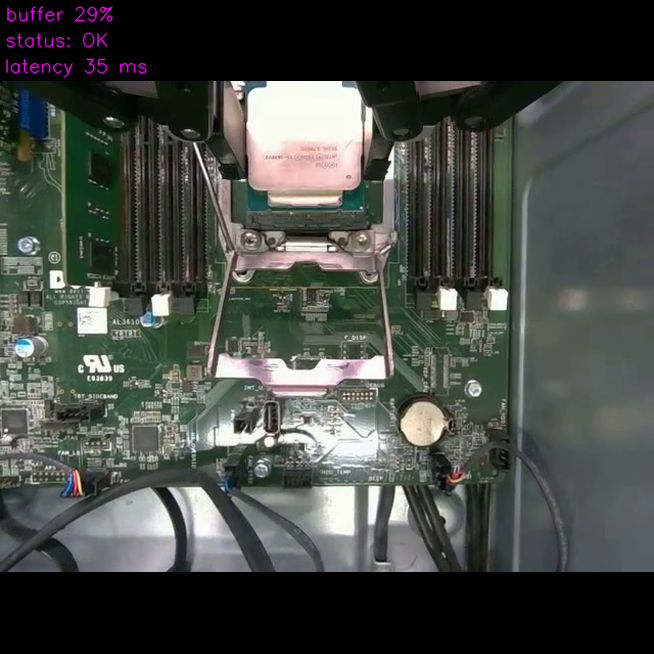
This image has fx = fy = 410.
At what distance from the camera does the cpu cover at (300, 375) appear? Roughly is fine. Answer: 13 centimetres.
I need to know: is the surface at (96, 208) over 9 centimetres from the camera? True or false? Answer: True.
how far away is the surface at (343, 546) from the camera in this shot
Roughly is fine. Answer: 20 centimetres.
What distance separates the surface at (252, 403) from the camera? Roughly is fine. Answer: 18 centimetres.
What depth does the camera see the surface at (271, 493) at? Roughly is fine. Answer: 20 centimetres.
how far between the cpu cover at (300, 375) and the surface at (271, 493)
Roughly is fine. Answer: 9 centimetres.
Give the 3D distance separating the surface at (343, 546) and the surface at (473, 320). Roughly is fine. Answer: 13 centimetres.
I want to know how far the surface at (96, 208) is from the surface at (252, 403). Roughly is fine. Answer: 10 centimetres.
